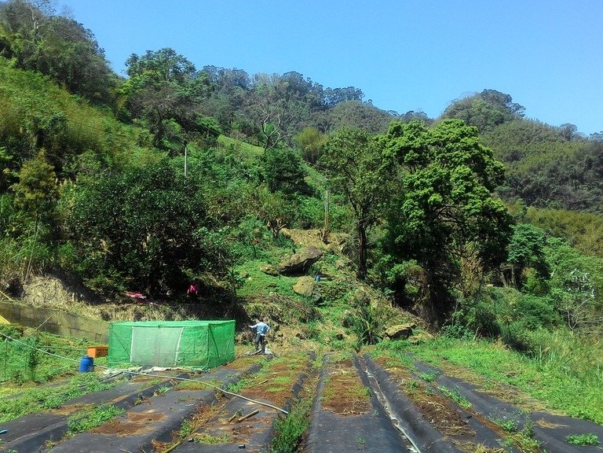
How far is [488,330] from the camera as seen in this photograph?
84.5ft

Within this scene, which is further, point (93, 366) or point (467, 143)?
point (467, 143)

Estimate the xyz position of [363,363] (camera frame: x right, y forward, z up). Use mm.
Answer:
(1889, 16306, -4139)

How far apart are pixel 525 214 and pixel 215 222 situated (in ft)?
134

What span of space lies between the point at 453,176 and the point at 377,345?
28.4ft

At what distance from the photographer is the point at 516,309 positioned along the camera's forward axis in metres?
28.9

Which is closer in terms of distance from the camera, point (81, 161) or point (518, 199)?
point (81, 161)

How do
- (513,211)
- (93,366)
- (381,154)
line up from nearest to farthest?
(93,366) → (381,154) → (513,211)

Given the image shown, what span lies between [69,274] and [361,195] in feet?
50.8

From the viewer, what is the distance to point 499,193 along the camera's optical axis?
6827 cm

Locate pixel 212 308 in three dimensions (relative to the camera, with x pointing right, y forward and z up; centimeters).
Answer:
(-361, 2202, -333)

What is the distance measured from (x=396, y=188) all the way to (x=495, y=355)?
13.6m

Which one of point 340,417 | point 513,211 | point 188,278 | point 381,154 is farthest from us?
point 513,211

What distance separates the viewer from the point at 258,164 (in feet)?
147

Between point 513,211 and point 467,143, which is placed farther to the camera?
point 513,211

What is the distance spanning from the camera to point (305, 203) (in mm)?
40910

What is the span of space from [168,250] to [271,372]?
958cm

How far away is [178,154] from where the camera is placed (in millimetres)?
43287

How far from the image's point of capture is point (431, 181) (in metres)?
25.3

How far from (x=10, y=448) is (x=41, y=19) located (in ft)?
145

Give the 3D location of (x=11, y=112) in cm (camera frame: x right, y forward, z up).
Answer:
(-1297, 2448, 511)

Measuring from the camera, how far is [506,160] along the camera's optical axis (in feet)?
241

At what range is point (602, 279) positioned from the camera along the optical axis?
2899 cm
